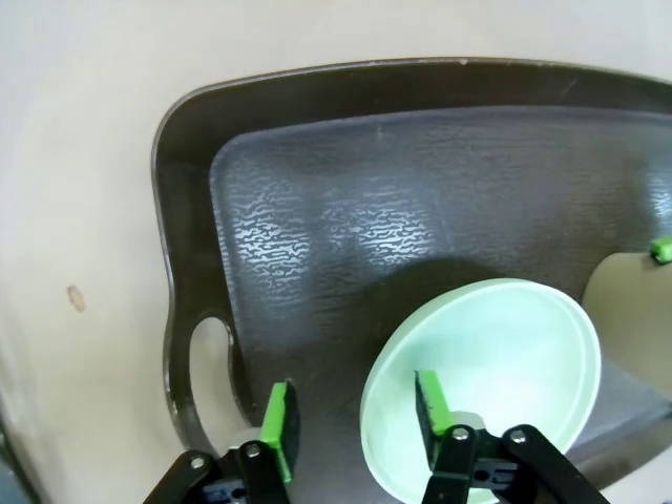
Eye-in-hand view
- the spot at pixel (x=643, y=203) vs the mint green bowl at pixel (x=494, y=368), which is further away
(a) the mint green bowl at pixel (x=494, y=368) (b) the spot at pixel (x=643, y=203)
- b
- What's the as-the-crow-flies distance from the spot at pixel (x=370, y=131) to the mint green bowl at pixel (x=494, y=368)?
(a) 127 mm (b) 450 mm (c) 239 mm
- a
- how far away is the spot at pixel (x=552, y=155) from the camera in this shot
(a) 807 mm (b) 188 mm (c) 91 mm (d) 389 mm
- b
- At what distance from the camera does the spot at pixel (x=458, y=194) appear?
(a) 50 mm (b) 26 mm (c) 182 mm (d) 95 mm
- c
